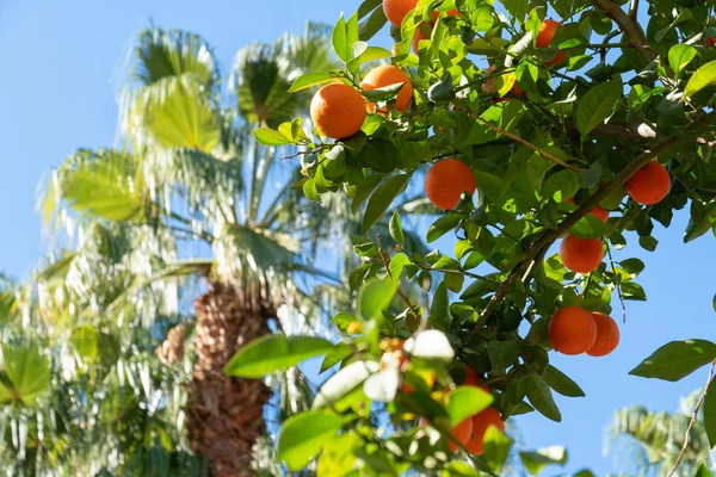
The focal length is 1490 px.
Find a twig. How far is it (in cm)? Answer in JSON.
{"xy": [528, 144], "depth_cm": 186.6}
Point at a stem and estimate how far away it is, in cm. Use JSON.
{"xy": [390, 274], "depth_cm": 191.4}
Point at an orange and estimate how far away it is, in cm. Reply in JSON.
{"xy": [338, 111], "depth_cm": 181.8}
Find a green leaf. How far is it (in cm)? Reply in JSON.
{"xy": [275, 354], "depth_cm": 137.9}
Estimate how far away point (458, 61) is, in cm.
198.5
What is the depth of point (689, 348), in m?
1.821
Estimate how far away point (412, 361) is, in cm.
137.9
